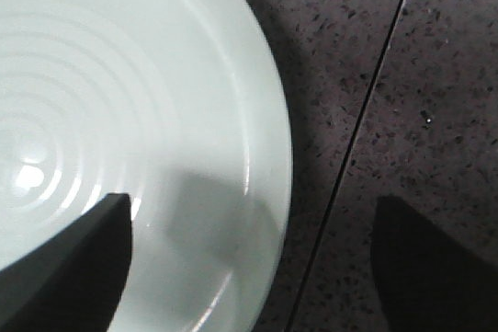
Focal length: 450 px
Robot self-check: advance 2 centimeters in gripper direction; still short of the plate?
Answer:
Yes
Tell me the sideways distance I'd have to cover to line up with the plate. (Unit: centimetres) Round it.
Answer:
Left: 5 centimeters
